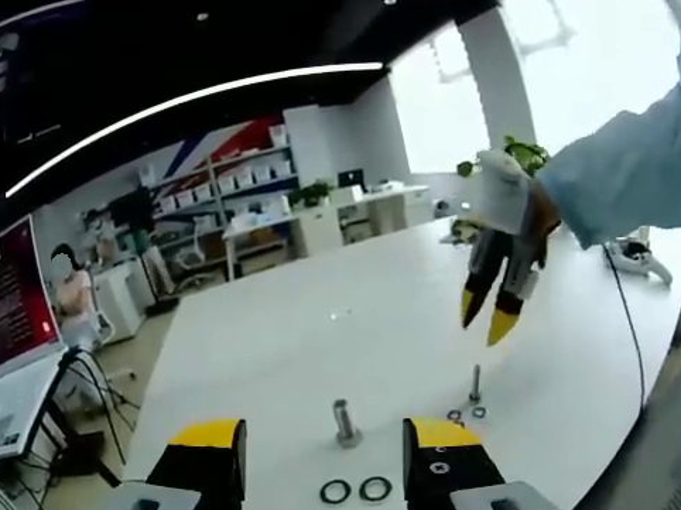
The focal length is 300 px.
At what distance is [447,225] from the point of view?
4.304 feet

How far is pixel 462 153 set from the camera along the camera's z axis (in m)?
3.140

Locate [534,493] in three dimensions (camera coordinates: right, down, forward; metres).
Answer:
(0.050, 0.056, 0.044)

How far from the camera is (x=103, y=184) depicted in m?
4.334

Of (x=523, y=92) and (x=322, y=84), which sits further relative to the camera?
(x=322, y=84)

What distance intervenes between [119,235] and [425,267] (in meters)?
4.254

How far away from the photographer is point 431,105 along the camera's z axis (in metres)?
3.354

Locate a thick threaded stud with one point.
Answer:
(345,421)

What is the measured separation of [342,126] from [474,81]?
3.317 meters

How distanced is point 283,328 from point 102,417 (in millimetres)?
2138

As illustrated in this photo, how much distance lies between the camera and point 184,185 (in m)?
4.863

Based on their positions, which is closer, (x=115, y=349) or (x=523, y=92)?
(x=523, y=92)

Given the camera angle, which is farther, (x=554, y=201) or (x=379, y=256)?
(x=379, y=256)

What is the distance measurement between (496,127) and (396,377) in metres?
2.864

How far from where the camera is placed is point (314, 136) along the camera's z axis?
5.303m

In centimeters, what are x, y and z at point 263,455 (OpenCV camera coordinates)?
(-9.7, 25.8, 31.5)

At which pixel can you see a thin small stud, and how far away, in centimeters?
[476, 384], 33.8 centimeters

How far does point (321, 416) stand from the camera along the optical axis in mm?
377

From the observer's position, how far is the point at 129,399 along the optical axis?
169.8cm
